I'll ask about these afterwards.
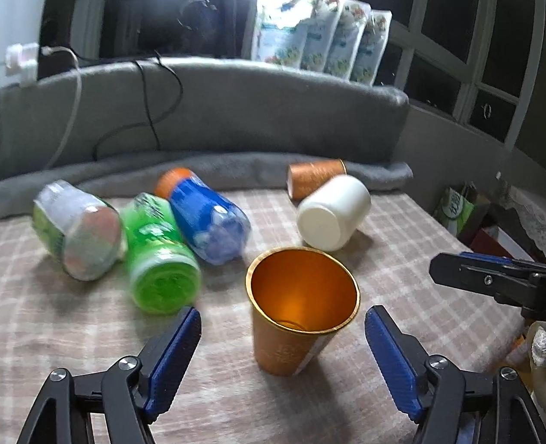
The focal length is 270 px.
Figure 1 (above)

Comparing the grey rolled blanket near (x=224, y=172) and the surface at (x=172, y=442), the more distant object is the grey rolled blanket near (x=224, y=172).
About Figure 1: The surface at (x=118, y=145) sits 13.8 in from the camera.
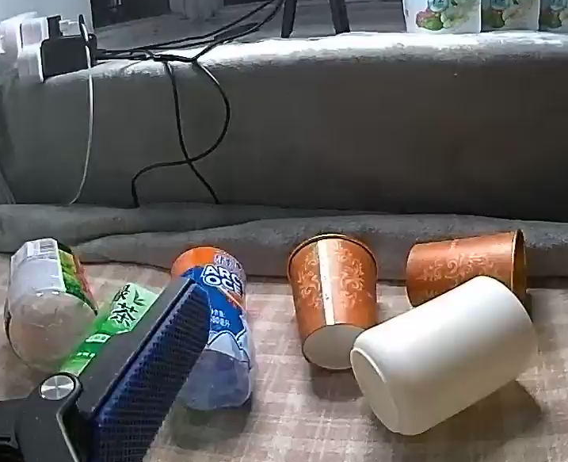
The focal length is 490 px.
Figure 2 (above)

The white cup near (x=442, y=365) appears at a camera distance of 9.7 in.
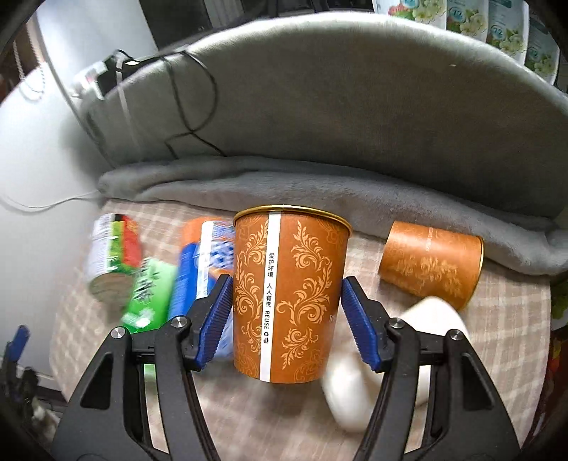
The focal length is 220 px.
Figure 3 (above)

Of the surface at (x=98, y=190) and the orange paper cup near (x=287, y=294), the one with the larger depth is the surface at (x=98, y=190).
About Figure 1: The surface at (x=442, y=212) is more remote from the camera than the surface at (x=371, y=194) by 8.2 in.
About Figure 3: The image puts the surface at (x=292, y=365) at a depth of 3.3 in.
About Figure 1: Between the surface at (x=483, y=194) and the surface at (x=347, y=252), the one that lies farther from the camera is the surface at (x=483, y=194).
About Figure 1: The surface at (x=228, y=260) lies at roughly 10.9 in from the camera.
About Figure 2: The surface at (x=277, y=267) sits 17.4 in from the camera.
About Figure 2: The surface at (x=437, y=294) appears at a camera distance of 13.4 in.
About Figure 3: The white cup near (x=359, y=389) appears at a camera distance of 3.6 in.
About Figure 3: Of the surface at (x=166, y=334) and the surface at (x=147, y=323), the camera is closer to the surface at (x=166, y=334).
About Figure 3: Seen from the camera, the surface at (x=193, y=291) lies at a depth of 6.0 in.
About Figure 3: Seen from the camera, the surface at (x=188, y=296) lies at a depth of 5.9 in.
